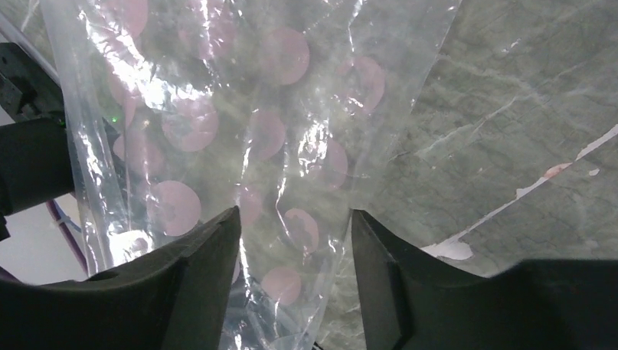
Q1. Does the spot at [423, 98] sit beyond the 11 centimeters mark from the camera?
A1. Yep

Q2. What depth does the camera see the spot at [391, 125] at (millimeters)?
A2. Depth: 157 millimeters.

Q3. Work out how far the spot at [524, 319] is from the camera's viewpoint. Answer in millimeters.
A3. Approximately 36 millimeters.

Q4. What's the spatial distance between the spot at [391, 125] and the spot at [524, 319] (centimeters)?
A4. Just about 13 centimeters.

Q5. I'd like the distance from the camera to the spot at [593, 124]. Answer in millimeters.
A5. Maybe 122 millimeters.

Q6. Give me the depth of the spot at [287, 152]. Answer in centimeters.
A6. I'd estimate 19 centimeters.

